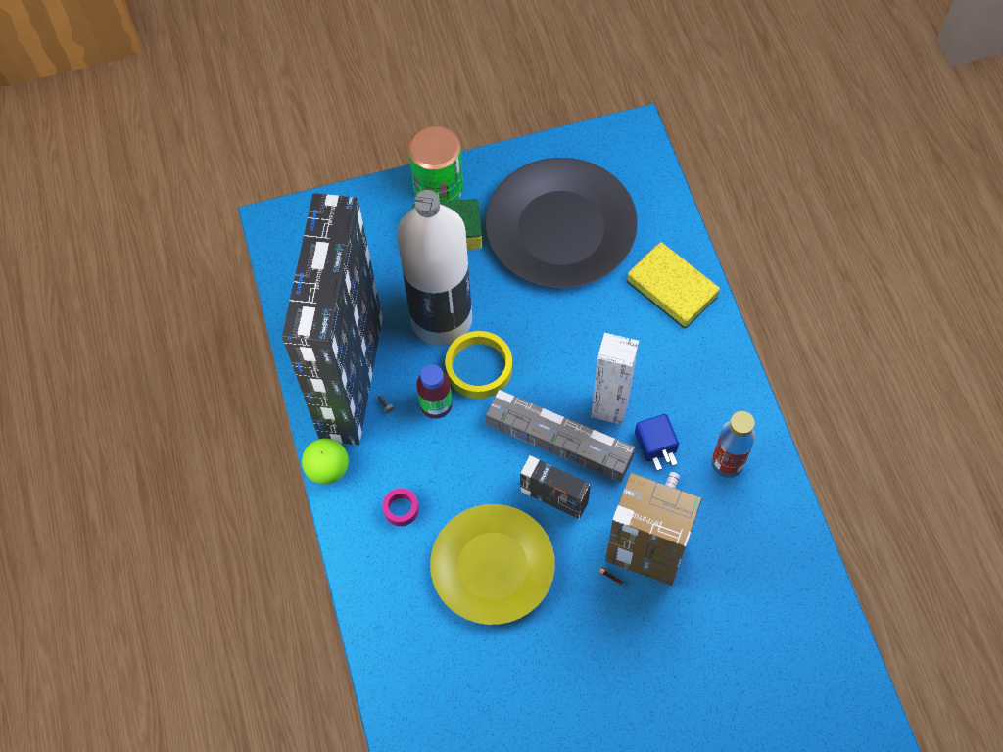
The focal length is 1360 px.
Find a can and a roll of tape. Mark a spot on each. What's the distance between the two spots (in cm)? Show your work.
Can: pixel (437, 163), depth ≈ 192.1 cm
Roll of tape: pixel (477, 340), depth ≈ 191.0 cm
Difference across the image ≈ 25.7 cm
Depth difference = 192.1 - 191.0 = 1.1 cm
Total distance = sqrt(difference across the image^2 + depth difference^2) = sqrt(25.7^2 + 1.1^2) = 25.7 cm
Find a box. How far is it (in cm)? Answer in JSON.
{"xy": [613, 378], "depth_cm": 174.0}
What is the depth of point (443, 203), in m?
1.97
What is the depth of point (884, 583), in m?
2.48
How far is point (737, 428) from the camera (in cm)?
171.1
